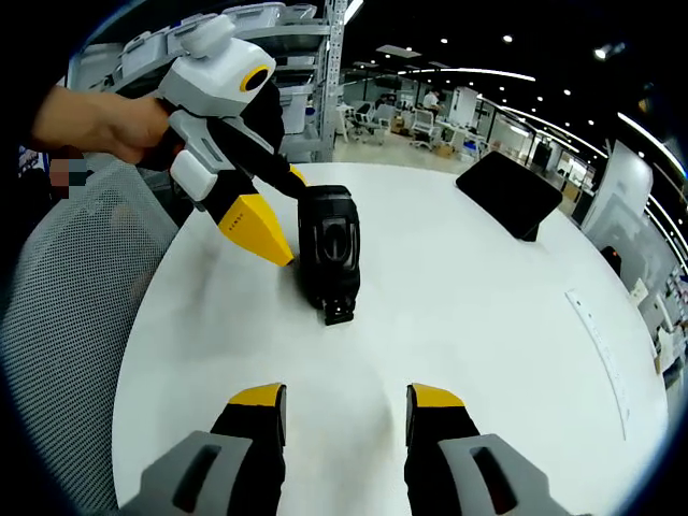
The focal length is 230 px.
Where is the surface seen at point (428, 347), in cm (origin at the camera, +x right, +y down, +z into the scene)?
(6.9, 6.3, 17.6)

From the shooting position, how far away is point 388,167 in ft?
1.669

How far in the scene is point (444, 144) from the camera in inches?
133.73

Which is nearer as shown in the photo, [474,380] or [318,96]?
[474,380]

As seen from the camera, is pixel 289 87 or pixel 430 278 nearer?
pixel 430 278

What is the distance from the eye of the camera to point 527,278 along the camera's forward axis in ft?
0.842

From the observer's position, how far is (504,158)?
0.383m

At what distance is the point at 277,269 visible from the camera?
0.228 metres

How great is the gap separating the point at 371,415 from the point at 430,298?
0.128 metres

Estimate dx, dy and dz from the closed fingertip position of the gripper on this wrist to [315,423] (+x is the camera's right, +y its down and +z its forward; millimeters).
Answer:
(-25, 38, 2)

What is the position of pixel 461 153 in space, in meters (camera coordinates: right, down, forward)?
(2.161, -2.259, 3.456)

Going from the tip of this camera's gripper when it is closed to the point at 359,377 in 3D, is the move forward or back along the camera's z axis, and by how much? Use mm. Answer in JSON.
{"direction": "forward", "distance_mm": 29}

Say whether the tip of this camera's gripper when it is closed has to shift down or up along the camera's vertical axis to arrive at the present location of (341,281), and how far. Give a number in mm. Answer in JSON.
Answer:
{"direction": "up", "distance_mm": 56}

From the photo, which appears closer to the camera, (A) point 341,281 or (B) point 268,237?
(B) point 268,237

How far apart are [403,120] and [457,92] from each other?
5.449 ft

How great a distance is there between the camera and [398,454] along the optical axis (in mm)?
114

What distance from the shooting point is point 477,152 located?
11.202ft

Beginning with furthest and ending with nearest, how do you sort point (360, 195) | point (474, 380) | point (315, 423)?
point (360, 195), point (474, 380), point (315, 423)

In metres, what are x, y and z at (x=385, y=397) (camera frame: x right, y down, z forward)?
(0.028, 0.089, 0.145)

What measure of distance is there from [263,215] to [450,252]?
242 millimetres

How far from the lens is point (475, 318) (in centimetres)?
20.1

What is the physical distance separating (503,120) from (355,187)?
5.621 metres

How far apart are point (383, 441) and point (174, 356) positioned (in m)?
0.176

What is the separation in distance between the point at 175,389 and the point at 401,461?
17.4 cm

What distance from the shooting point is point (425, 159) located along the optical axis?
10.138ft

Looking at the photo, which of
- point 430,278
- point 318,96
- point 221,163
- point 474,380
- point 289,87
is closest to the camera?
point 221,163

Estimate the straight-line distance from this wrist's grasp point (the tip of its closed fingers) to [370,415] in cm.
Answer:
3.9
